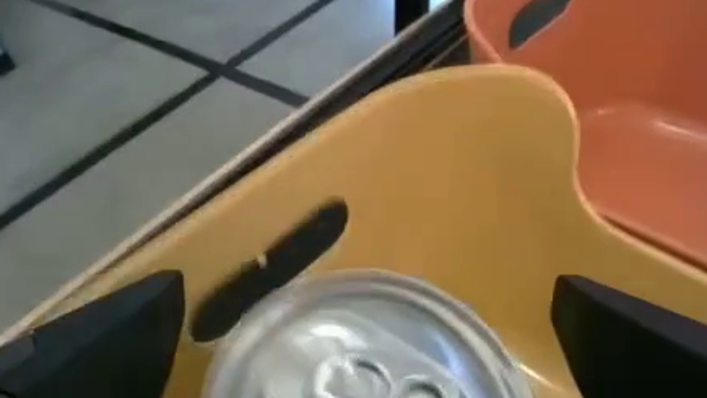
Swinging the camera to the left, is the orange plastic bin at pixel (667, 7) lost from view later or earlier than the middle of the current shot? Earlier.
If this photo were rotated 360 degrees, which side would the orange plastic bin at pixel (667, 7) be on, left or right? Right.
